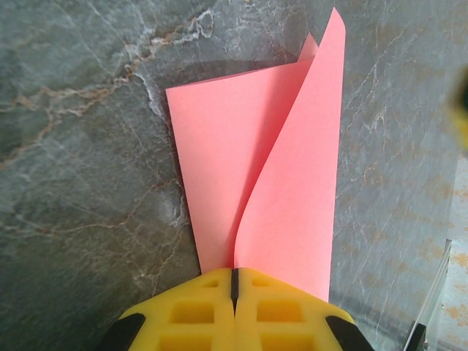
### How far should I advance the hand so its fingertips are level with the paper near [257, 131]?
19 millimetres

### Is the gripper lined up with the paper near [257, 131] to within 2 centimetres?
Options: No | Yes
No

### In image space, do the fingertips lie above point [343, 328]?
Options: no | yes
yes

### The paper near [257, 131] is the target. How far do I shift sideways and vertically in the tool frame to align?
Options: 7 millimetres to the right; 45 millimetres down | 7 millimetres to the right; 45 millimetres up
7 millimetres to the right; 45 millimetres up

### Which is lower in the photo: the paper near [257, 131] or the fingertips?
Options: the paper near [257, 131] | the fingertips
the fingertips

